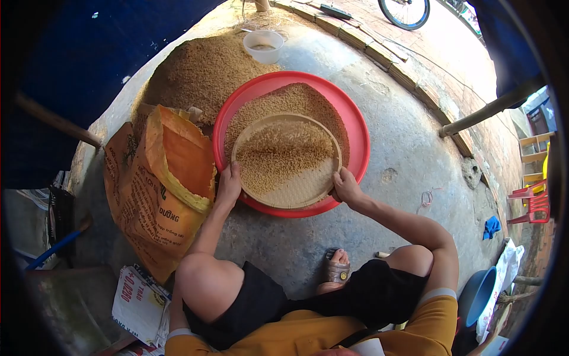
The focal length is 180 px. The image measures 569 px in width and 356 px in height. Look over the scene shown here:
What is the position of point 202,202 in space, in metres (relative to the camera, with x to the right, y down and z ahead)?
(-0.186, 0.059, 0.390)

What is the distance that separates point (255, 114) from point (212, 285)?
0.471 m

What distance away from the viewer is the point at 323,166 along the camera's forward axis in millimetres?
448

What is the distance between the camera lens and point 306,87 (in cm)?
56.5

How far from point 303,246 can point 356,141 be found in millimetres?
384

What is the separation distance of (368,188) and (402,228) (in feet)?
1.072

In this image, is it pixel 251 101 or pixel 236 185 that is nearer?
pixel 236 185

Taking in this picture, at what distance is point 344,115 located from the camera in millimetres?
579

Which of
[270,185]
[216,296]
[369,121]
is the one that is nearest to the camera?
[216,296]

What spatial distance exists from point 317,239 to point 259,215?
210 millimetres

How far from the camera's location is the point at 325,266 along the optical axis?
1.771ft

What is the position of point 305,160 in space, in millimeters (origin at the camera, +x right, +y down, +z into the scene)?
(55, -40, 443)

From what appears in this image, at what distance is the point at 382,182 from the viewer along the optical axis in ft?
2.052

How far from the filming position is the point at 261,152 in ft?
1.442

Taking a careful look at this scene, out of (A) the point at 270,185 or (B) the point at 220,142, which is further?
(B) the point at 220,142

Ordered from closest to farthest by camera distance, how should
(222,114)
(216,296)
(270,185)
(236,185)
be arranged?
(216,296), (236,185), (270,185), (222,114)

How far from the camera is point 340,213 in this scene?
594mm

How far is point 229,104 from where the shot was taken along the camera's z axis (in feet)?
1.648

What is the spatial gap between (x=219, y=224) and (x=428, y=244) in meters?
0.446

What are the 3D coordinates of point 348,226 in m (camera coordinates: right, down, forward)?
(0.230, 0.170, 0.589)

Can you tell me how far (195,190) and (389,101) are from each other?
0.912 m

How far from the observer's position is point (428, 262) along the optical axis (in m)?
0.201

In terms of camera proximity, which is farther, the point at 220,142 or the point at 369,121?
the point at 369,121
